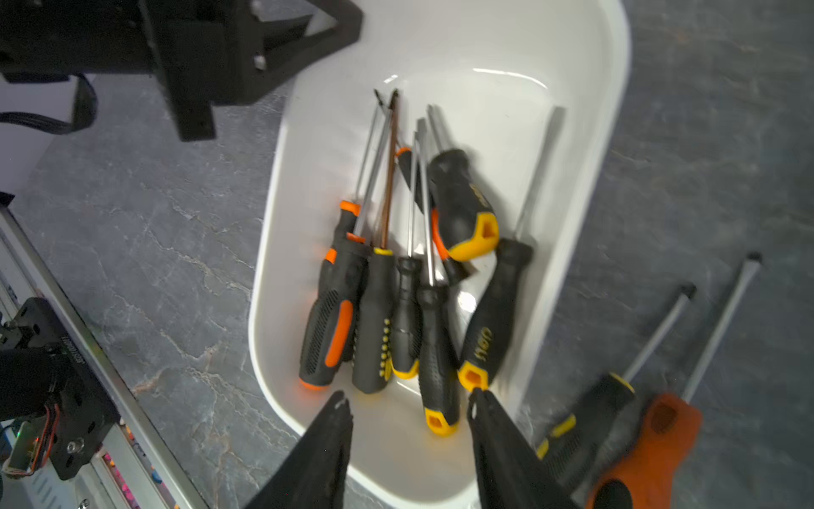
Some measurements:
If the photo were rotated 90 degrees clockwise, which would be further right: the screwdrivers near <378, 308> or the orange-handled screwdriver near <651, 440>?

The screwdrivers.

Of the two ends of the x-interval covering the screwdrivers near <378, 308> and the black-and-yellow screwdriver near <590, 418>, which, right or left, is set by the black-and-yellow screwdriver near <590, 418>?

Right.

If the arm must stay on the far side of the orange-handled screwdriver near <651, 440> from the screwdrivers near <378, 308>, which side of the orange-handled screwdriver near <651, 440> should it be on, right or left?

Right.

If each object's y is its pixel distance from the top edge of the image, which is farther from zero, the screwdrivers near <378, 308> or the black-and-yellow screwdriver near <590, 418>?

The black-and-yellow screwdriver.

